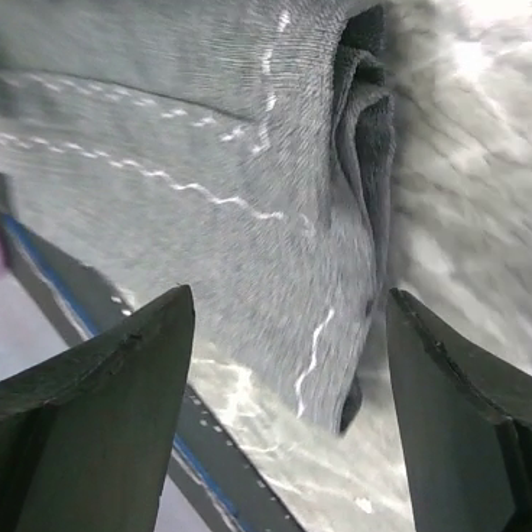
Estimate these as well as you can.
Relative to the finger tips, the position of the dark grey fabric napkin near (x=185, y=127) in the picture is higher.
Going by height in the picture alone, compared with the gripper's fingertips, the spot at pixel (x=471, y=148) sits higher.
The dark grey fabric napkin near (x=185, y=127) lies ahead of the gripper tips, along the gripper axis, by 7.6 cm.
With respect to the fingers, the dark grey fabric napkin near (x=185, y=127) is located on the left.
